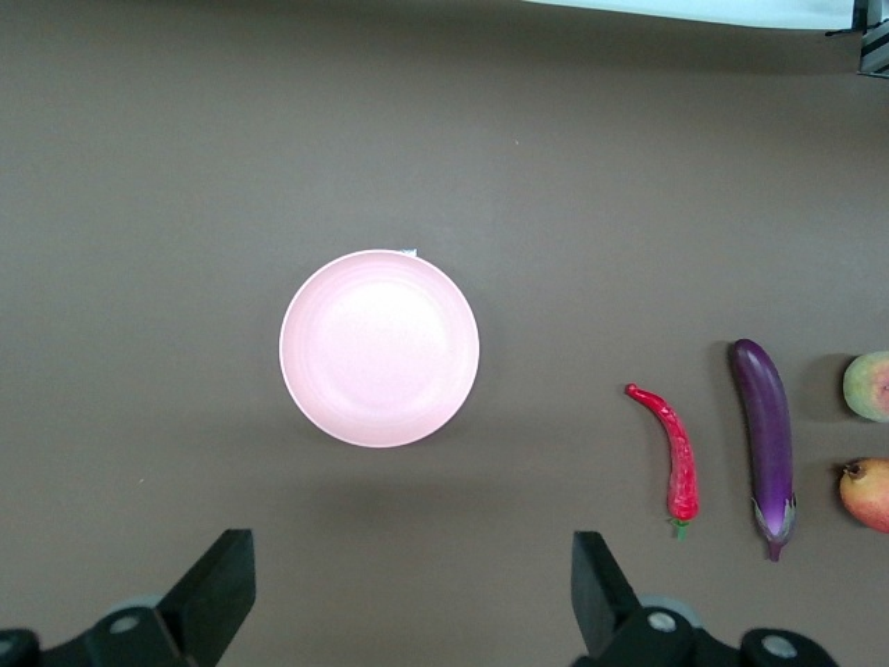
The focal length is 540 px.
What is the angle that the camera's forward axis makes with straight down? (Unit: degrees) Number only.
4
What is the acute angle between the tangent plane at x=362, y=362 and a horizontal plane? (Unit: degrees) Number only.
2
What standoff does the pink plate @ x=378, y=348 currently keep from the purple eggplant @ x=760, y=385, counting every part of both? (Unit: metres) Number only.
0.275
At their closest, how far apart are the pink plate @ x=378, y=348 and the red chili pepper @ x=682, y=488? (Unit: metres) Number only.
0.166
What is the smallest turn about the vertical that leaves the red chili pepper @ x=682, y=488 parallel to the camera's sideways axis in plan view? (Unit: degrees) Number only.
70
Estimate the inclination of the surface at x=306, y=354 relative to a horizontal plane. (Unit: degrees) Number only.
22
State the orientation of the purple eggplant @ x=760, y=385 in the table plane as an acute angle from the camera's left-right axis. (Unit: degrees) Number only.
79
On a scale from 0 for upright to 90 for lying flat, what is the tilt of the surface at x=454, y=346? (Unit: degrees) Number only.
63
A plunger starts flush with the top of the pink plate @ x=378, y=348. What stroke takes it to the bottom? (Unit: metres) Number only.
0.017
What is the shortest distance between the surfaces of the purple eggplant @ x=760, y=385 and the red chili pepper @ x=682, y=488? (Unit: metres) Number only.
0.062
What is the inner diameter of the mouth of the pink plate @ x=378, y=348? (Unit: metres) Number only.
0.185
